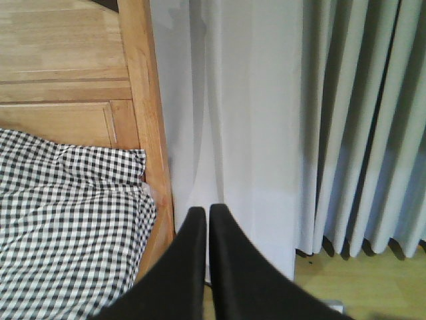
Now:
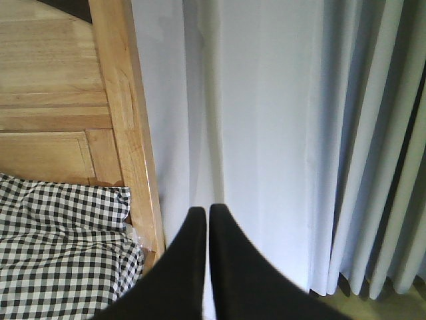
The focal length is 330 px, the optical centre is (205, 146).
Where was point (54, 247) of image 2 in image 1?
[86, 193]
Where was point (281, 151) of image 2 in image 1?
[270, 121]
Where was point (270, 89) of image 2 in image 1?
[261, 68]
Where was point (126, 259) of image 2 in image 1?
[142, 206]
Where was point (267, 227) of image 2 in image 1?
[259, 187]
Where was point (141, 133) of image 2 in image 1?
[155, 103]
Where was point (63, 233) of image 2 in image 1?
[91, 184]
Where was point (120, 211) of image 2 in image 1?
[137, 168]
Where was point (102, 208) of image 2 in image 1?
[123, 166]
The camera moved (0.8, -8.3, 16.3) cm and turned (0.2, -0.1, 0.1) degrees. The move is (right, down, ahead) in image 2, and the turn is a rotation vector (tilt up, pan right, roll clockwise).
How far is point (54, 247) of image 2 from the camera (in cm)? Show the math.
In image 1: (86, 193)
Lens distortion: small
Without the rotation = (86, 193) rotated by (-0.2, 0.1, -0.1) degrees = (87, 194)
Disparity in y = 194 - 247 = -53 px
Pixels from centre = 194 - 146 = 48 px
Depth = (focal length × move down - pixels from centre × move ahead) / disparity = (330 × (-8.3) - 48 × 16.3) / (-53) = (-2739 - 782.4) / (-53) = -3521.4 / (-53) = 66.4 cm
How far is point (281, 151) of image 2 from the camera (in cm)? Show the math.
In image 1: (270, 121)
Lens distortion: small
Without the rotation = (270, 121) rotated by (-0.2, 0.1, -0.1) degrees = (271, 122)
Disparity in y = 122 - 151 = -29 px
Pixels from centre = 122 - 146 = -24 px
Depth = (focal length × move down - pixels from centre × move ahead) / disparity = (330 × (-8.3) - (-24) × 16.3) / (-29) = (-2739 - (-391.2)) / (-29) = -2347.8 / (-29) = 81.0 cm
